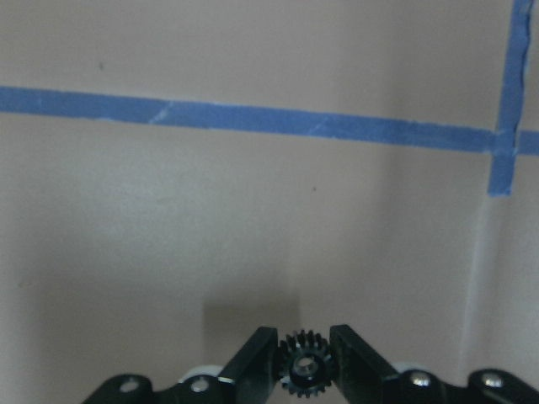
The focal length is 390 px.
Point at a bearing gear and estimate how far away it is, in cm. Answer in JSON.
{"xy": [312, 376], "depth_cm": 13.2}
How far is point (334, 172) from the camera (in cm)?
15.9
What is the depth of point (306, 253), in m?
0.162
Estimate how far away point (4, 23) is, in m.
0.150
